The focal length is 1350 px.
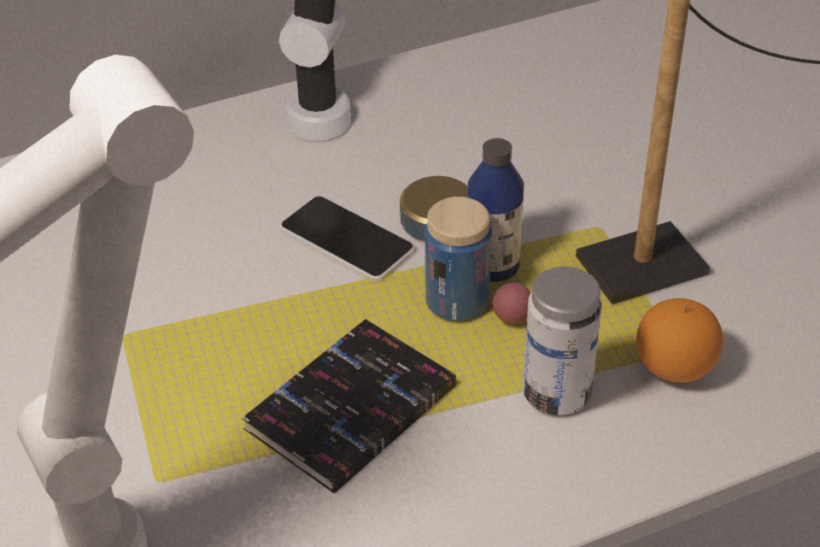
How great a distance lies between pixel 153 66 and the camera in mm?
3298

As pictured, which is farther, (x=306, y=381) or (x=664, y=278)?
(x=664, y=278)

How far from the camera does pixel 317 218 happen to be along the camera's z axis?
1.52 m

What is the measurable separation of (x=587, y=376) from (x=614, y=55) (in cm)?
62.4

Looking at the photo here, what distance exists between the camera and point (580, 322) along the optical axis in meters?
1.22

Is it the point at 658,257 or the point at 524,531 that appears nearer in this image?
the point at 524,531

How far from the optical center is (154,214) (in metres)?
1.54

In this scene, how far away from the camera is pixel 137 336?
1396 mm

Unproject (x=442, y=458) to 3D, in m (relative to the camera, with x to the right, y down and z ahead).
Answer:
(0.031, 0.174, 1.273)

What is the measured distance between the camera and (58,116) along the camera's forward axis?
3.15m

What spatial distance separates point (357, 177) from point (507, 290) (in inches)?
11.45

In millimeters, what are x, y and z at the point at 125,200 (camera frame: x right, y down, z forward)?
(-199, -51, 945)

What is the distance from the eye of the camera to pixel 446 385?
1322 millimetres

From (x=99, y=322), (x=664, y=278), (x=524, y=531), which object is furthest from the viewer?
(x=664, y=278)

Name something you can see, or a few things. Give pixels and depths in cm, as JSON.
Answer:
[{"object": "book", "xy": [348, 404], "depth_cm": 130.2}, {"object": "jar", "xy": [561, 340], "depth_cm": 123.3}]

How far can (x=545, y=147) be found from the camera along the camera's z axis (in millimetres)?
1620

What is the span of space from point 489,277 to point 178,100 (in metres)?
1.95

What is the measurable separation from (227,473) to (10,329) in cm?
31.1
